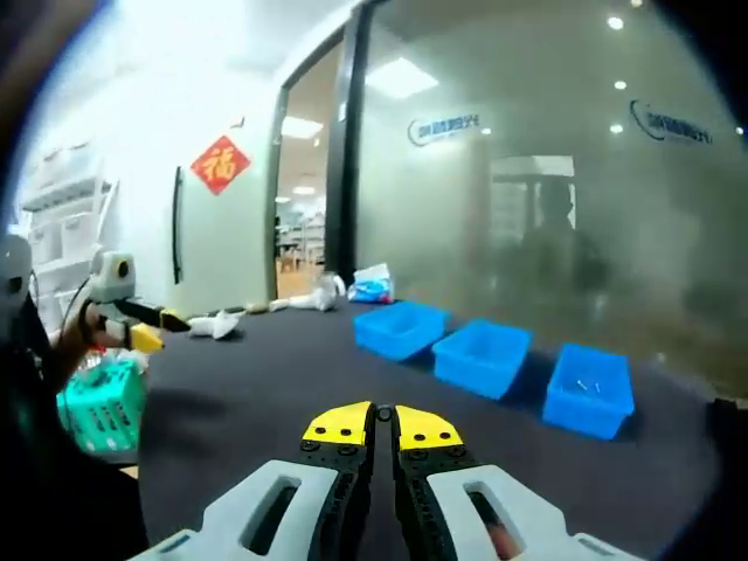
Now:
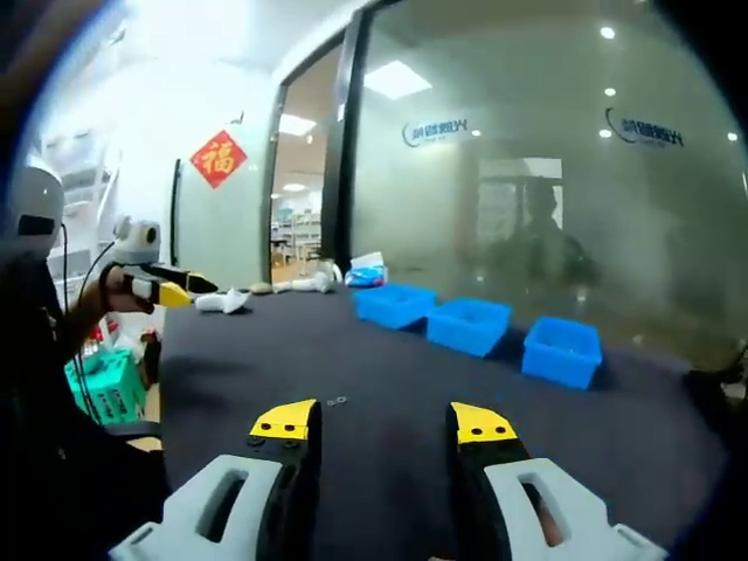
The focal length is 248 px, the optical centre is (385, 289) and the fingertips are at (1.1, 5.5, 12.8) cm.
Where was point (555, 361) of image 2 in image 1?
[582, 412]
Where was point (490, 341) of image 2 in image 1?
[506, 379]
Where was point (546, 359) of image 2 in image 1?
[571, 407]
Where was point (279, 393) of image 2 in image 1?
[268, 433]
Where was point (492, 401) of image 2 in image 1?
[506, 453]
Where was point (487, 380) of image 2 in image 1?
[503, 428]
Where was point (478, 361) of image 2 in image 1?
[492, 405]
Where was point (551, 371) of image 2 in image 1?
[575, 421]
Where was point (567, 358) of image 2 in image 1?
[596, 409]
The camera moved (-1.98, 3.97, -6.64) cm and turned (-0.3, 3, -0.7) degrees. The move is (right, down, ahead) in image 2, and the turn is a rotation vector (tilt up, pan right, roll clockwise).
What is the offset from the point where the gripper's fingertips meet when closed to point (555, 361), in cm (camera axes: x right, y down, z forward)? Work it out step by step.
Match in image 1: (582, 412)
Lens distortion: too large to triangulate
Estimated depth ≈ 26.8 cm
Right of the camera ≈ 23.1 cm
Down from the camera ≈ 9.8 cm
From the fingertips = (right, down, depth) - fingertips = (23.1, 9.8, 26.8) - (1.1, 5.5, 12.8) = (22.0, 4.3, 14.0) cm
Between the fingers? no
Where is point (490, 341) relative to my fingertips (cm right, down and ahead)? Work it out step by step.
Match in image 1: (506, 379)
Lens distortion: too large to triangulate
Estimated depth ≈ 35.0 cm
Right of the camera ≈ 16.1 cm
Down from the camera ≈ 8.1 cm
From the fingertips = (right, down, depth) - fingertips = (16.1, 8.1, 35.0) - (1.1, 5.5, 12.8) = (15.0, 2.6, 22.2) cm
Between the fingers? no
